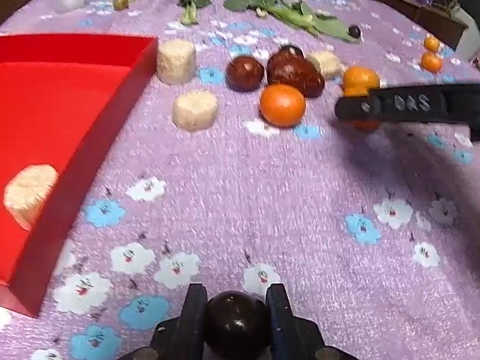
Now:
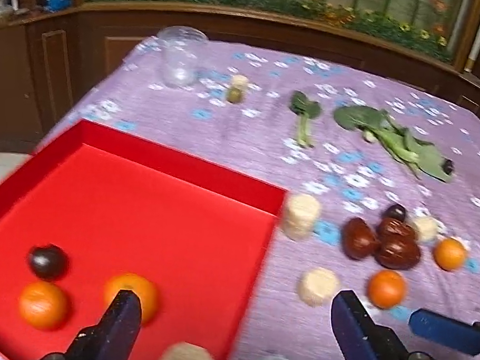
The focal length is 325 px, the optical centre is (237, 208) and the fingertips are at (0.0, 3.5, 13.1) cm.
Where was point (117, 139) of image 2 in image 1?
out of view
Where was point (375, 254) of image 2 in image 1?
[266, 82]
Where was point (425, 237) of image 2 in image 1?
[327, 68]
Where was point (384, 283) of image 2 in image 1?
[276, 93]
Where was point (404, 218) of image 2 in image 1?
[300, 55]
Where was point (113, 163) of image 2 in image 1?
out of view
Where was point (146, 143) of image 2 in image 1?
[20, 38]
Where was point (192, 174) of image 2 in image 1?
[65, 53]
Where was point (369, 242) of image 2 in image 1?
[254, 67]
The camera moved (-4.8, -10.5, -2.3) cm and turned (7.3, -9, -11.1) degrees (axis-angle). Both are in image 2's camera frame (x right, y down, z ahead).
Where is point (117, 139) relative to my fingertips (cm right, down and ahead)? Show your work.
Same point in image 1: out of view, so can't triangulate
Depth: about 31.7 cm
Right of the camera: about -12.5 cm
Down from the camera: about -7.2 cm
Offset = (right, down, depth) - fingertips = (-12.5, -7.2, 31.7) - (0.0, 3.5, 13.1) = (-12.5, -10.7, 18.6) cm
Between the fingers? no
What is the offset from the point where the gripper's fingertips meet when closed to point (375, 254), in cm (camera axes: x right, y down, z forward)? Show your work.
Same point in image 1: (266, 82)
Lens distortion: too large to triangulate
Depth: about 28.6 cm
Right of the camera: about 13.2 cm
Down from the camera: about 4.4 cm
Offset = (right, down, depth) - fingertips = (13.2, 4.4, 28.6) - (0.0, 3.5, 13.1) = (13.2, 0.9, 15.5) cm
Between the fingers? no
